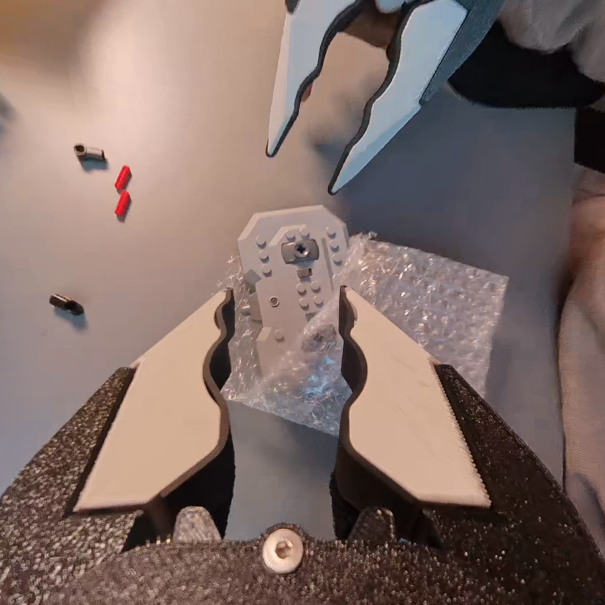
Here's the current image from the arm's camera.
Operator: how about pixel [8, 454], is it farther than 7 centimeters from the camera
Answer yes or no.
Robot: yes
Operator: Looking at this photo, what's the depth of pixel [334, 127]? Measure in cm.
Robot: 27.5 centimeters
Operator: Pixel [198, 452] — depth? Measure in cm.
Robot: 6.8 centimeters
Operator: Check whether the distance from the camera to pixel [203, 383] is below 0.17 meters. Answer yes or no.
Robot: yes
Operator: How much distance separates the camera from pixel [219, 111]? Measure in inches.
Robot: 10.0 inches
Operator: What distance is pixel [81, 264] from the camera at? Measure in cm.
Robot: 20.6 centimeters
